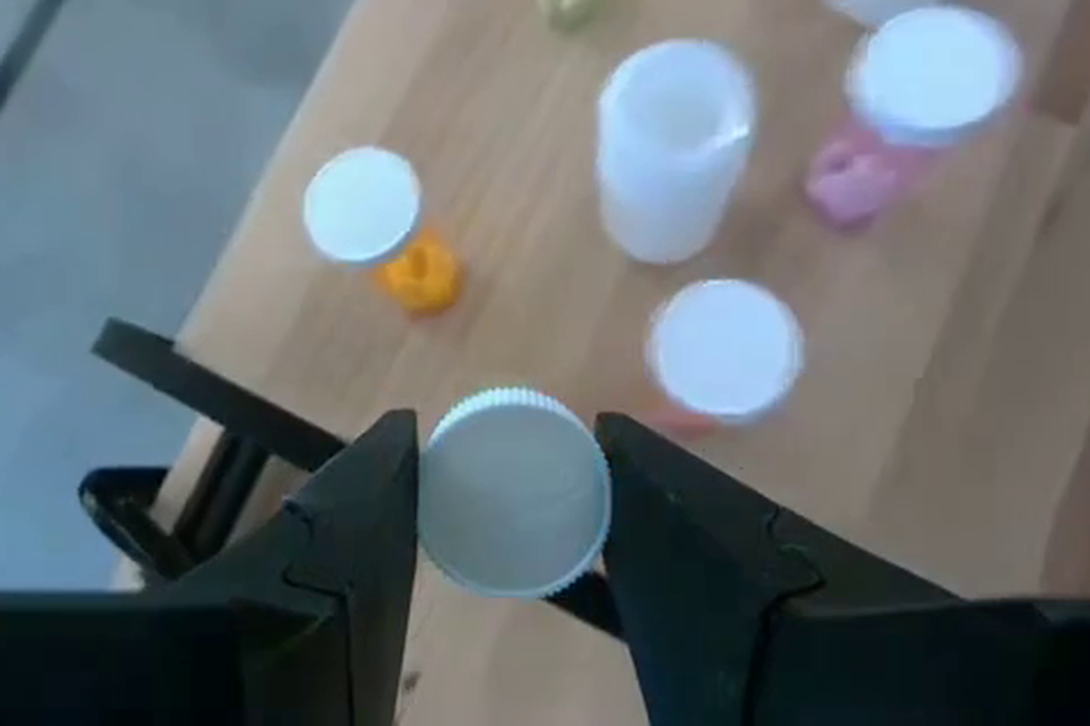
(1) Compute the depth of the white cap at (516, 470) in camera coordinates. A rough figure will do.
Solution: approximately 10cm
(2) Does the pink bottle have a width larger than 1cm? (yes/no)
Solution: yes
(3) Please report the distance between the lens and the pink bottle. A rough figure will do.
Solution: approximately 14cm
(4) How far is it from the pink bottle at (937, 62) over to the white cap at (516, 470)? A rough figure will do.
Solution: approximately 12cm
